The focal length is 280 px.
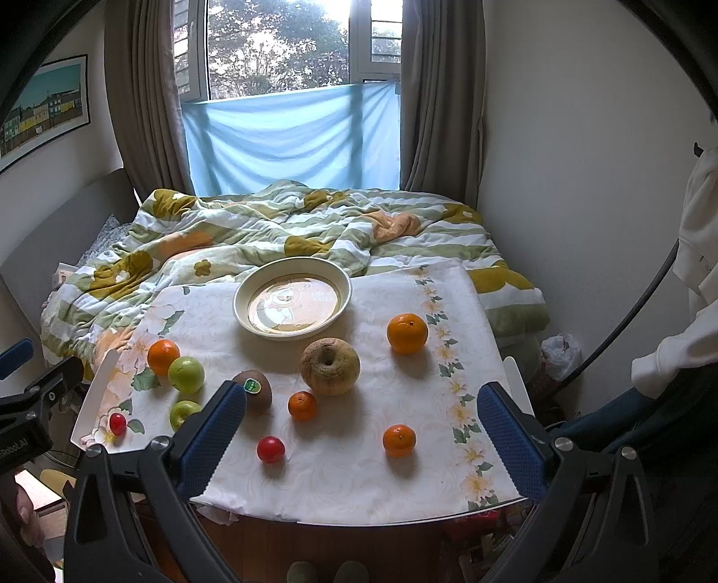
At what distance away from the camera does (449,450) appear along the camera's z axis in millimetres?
281

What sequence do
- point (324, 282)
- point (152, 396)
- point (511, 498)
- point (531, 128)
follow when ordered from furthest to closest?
point (531, 128) → point (324, 282) → point (152, 396) → point (511, 498)

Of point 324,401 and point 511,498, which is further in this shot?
point 324,401

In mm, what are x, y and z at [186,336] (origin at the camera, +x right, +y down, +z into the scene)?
(-299, 52, 408)

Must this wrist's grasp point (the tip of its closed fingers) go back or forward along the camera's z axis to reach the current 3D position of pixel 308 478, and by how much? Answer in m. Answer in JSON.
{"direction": "forward", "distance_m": 0.130}

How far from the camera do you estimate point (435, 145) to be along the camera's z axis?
1.246 m

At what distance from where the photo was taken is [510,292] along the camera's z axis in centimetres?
61.8

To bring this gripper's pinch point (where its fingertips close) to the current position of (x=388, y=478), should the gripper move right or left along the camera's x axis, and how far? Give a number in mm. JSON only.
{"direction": "right", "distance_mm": 31}

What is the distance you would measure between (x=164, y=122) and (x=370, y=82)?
3.852 feet

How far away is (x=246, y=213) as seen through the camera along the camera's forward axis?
40.23 inches

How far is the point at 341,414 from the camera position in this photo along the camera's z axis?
0.322 metres

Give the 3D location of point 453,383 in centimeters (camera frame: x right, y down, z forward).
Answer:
(12.7, 10.4, 35.0)

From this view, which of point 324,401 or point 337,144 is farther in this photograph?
point 337,144

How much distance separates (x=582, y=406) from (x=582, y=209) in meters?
0.600

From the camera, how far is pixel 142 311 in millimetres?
716

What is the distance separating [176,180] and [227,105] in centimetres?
54.0

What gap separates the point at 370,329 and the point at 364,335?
1.5cm

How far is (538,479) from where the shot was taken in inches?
2.26

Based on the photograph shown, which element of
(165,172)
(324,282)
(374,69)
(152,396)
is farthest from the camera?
(165,172)

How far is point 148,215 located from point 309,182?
3.131ft

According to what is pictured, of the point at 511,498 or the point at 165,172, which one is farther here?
the point at 165,172

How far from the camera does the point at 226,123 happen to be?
122.5 centimetres

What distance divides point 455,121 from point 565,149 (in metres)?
0.749

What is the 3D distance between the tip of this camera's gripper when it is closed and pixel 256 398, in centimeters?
22.2

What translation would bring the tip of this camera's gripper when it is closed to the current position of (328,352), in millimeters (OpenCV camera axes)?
(-38, 17, 192)

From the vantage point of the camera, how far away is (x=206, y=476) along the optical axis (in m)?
0.068

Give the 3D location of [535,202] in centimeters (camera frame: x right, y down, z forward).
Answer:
(66.5, -39.2, 83.7)
